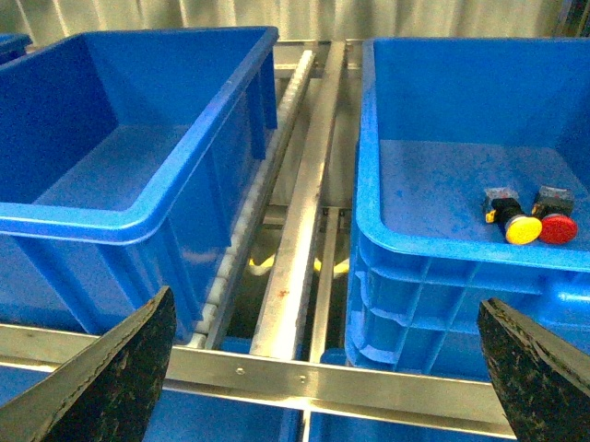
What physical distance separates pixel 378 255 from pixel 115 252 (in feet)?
0.61

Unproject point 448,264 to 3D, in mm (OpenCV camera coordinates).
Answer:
(89, 23, 213)

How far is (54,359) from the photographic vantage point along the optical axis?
1.281 feet

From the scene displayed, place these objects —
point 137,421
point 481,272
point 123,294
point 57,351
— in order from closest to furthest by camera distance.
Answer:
point 137,421
point 481,272
point 123,294
point 57,351

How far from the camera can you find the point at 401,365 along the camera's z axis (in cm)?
30.6

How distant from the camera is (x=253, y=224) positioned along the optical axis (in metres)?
0.51

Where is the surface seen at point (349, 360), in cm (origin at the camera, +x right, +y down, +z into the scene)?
(5.0, 12.2, 33.2)

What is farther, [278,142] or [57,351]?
[278,142]

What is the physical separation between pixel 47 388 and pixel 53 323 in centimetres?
35.9

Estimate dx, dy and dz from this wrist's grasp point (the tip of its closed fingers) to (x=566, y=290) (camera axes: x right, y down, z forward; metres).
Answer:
(0.142, 0.013, 0.100)

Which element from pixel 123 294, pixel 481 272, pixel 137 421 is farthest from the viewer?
pixel 123 294

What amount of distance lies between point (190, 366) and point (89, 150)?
492 millimetres

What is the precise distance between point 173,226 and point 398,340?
0.20 meters

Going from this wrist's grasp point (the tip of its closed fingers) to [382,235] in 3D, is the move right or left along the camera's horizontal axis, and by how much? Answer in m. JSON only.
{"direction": "right", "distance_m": 0.043}

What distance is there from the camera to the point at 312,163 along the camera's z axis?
57.6 centimetres

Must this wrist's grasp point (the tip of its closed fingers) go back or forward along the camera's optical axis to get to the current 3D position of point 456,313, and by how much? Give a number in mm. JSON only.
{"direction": "forward", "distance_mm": 144}

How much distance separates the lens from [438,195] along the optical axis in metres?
0.52

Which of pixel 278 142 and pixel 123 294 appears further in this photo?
pixel 278 142

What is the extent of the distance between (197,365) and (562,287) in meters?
0.30

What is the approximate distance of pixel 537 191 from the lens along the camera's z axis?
471mm

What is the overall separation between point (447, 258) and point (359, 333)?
0.428ft

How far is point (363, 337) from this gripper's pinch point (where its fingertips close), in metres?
0.22

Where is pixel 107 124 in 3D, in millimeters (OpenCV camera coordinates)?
(-361, -195, 700)

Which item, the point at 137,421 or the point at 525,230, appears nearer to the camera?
the point at 137,421

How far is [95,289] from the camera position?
0.30m

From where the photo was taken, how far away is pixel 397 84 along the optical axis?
0.58m

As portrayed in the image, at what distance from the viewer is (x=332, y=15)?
1.07 metres
